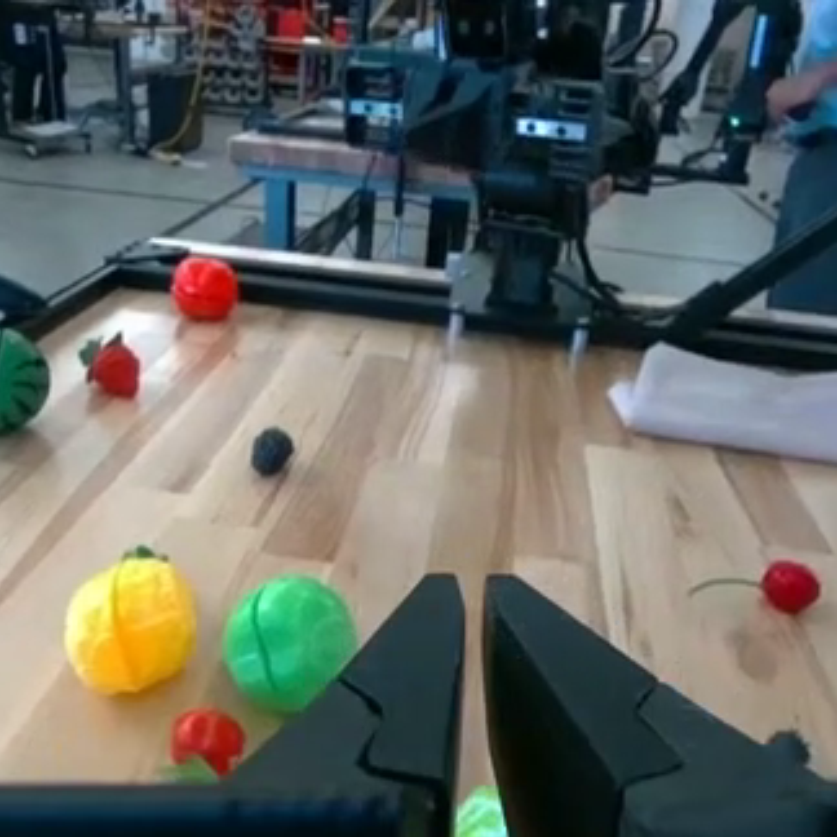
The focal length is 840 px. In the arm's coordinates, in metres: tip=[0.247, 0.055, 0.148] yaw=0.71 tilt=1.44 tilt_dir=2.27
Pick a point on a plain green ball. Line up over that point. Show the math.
Plain green ball: pixel (290, 634)
Spot straight below the gripper: below the picture
Gap right in the picture ≈ -0.044 m
Gap up in the picture ≈ 0.157 m
Picture right, in the arm's axes = (cos(yaw), sin(yaw)) = (cos(0.71), sin(0.71)) = (0.758, 0.652)
Picture up, in the arm's axes = (-sin(yaw), cos(yaw)) = (-0.652, 0.758)
Move = gap right · picture right + gap up · picture up = -0.044 · (0.758, 0.652) + 0.157 · (-0.652, 0.758) = (-0.136, 0.090) m
Goal = tip + move = (0.247, 0.055) + (-0.136, 0.090) = (0.111, 0.145) m
Length of the move = √((-0.136)² + 0.090²) = 0.163 m
Lined up already (within 0.02 m)? 0.163 ≥ 0.02, so no
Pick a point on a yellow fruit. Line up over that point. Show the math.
Yellow fruit: pixel (130, 618)
Spot straight below the gripper: below the picture
Gap right in the picture ≈ -0.103 m
Gap up in the picture ≈ 0.159 m
Picture right, in the arm's axes = (cos(yaw), sin(yaw)) = (cos(0.71), sin(0.71)) = (0.758, 0.652)
Picture up, in the arm's axes = (-sin(yaw), cos(yaw)) = (-0.652, 0.758)
Move = gap right · picture right + gap up · picture up = -0.103 · (0.758, 0.652) + 0.159 · (-0.652, 0.758) = (-0.182, 0.053) m
Goal = tip + move = (0.247, 0.055) + (-0.182, 0.053) = (0.065, 0.108) m
Length of the move = √((-0.182)² + 0.053²) = 0.190 m
Lined up already (within 0.02 m)? 0.190 ≥ 0.02, so no
